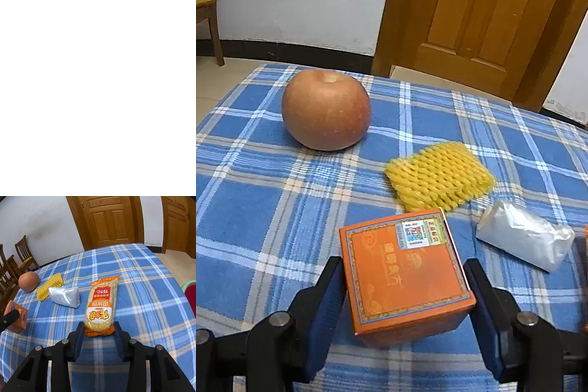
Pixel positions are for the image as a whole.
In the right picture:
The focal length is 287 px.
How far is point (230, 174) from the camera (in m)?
0.199
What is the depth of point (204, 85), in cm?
121.3
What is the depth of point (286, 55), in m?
1.419
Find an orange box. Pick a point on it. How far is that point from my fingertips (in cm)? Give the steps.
Where the fingertips would meet: at (407, 265), depth ≈ 13.1 cm
Orange box: at (407, 274), depth ≈ 10.4 cm
Ahead = object depth − fingertip depth = 10.4 − 13.1 = -2.7 cm
Right of the fingertips ≈ 0.0 cm
Down from the fingertips ≈ -0.4 cm
Straight-line distance = √(ahead² + right² + down²) = √((-2.7)² + 0.0² + (-0.4)²) = 2.7 cm
